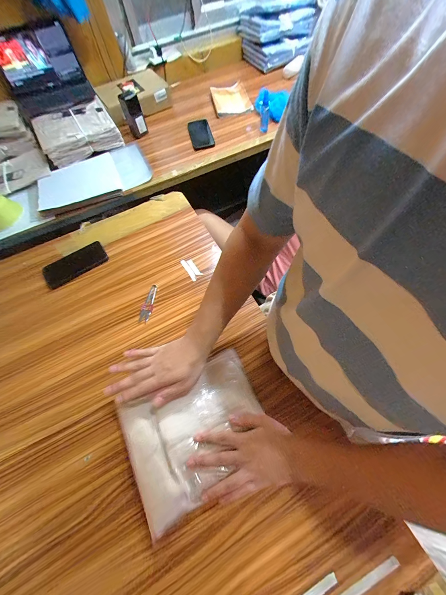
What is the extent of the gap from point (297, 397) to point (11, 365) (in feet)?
2.057

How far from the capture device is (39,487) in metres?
0.421

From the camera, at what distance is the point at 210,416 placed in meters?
0.440

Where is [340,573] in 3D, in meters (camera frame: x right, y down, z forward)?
(0.176, 0.413, 0.353)

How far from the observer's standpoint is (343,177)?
0.189 meters

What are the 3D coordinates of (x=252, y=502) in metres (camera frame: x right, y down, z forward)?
(0.050, 0.345, 0.397)

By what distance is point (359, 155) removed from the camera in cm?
17.3

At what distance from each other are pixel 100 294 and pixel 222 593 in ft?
1.981

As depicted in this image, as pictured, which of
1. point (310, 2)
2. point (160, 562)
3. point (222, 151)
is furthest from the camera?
point (310, 2)

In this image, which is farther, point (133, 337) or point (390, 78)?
point (133, 337)

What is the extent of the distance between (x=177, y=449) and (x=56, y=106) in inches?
45.01

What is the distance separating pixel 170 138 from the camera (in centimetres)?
90.8

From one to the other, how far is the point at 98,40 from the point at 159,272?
101.7cm

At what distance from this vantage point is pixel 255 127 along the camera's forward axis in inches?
35.02

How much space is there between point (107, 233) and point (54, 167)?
37.7cm

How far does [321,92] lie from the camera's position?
0.614 ft

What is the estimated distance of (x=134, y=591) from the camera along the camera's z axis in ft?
1.175

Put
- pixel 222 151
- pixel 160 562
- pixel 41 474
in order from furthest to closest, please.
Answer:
pixel 222 151 → pixel 41 474 → pixel 160 562

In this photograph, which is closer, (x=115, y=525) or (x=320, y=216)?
(x=320, y=216)

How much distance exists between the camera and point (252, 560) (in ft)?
1.206

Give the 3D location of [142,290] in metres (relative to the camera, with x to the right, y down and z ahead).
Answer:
(-0.204, -0.018, 0.600)

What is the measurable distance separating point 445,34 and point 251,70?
1.263 m

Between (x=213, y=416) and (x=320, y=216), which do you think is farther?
(x=213, y=416)
